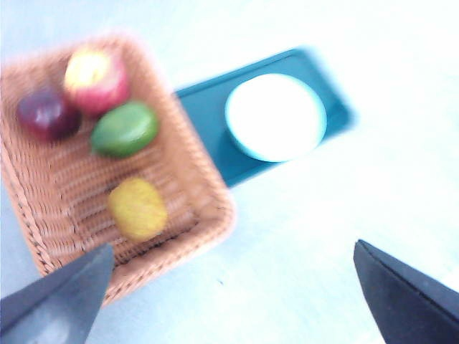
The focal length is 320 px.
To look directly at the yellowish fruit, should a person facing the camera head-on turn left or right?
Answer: right
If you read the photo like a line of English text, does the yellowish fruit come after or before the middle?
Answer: before
